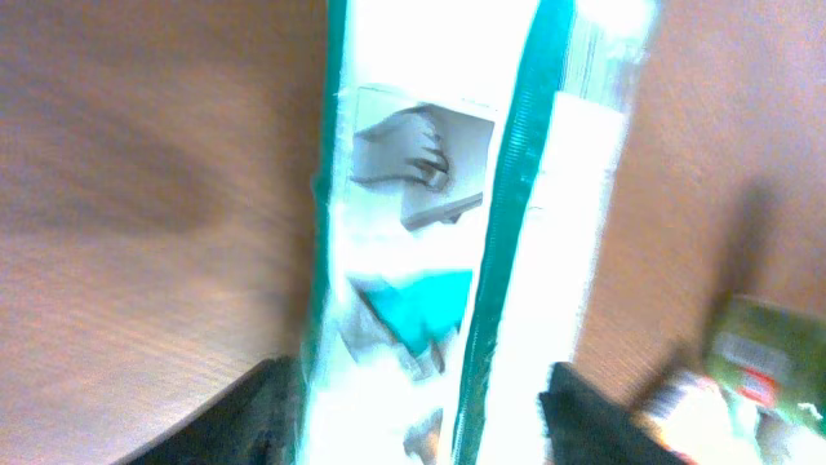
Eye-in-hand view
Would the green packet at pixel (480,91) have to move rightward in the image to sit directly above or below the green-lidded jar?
yes
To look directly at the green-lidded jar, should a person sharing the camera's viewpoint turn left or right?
right
